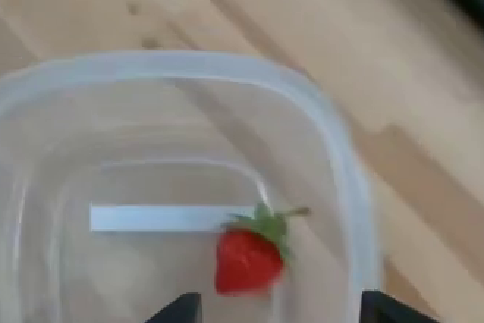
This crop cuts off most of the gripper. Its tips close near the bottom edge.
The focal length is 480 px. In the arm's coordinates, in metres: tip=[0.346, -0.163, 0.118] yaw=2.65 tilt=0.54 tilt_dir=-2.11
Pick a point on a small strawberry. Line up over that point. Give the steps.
Small strawberry: at (251, 245)
Where the gripper would land: (256, 317)
Error right in the picture ≈ -0.004 m
Error up in the picture ≈ 0.029 m
Picture right, in the arm's axes = (cos(yaw), sin(yaw)) = (cos(2.65), sin(2.65)) = (-0.882, 0.472)
Picture up, in the arm's axes = (-sin(yaw), cos(yaw)) = (-0.472, -0.882)
Move = error right × picture right + error up × picture up = -0.004 × (-0.882, 0.472) + 0.029 × (-0.472, -0.882) = (-0.010, -0.027) m
New position = tip + move = (0.346, -0.163) + (-0.010, -0.027) = (0.336, -0.190) m
Length of the move = √((-0.010)² + (-0.027)²) = 0.029 m
Lined up before moving (within 0.02 m)? 0.029 ≥ 0.02, so no
